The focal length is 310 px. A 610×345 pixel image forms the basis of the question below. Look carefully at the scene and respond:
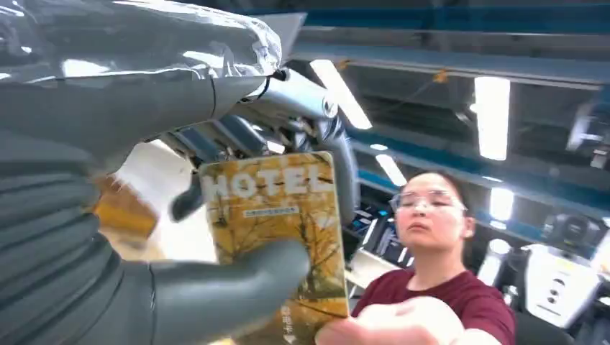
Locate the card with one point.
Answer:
[277, 230]

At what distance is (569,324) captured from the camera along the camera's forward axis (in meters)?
1.39
